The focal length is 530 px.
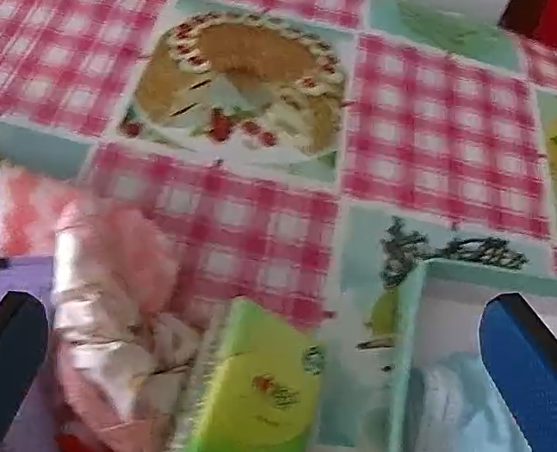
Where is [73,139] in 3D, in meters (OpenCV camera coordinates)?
(-0.101, -0.041, 0.243)

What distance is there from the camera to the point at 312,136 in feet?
0.870

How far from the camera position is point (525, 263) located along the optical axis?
0.814ft

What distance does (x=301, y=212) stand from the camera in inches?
9.58

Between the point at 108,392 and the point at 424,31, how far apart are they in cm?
28.4

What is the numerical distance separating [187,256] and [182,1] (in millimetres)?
166

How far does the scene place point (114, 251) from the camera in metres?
0.158

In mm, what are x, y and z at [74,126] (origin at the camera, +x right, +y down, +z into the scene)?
(-102, -48, 247)

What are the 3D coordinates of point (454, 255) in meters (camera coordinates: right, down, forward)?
(0.084, 0.016, 0.244)

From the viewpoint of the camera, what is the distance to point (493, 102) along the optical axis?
0.300 meters

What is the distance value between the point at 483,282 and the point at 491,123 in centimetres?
11.9

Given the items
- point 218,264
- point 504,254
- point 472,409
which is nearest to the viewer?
point 472,409

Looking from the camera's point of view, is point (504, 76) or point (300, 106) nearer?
point (300, 106)

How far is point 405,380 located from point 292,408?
4.1 centimetres

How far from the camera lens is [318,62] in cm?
29.0

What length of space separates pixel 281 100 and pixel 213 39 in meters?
0.057

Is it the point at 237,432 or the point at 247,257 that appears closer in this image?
the point at 237,432

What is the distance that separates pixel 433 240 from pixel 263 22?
0.161 metres

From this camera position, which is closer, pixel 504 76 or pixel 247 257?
pixel 247 257

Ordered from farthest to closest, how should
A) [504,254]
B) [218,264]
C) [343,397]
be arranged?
[504,254] > [218,264] > [343,397]

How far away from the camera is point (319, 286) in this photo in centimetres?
22.7

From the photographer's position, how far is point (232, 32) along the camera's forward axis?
29.1cm

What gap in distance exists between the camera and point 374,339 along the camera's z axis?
0.218 metres
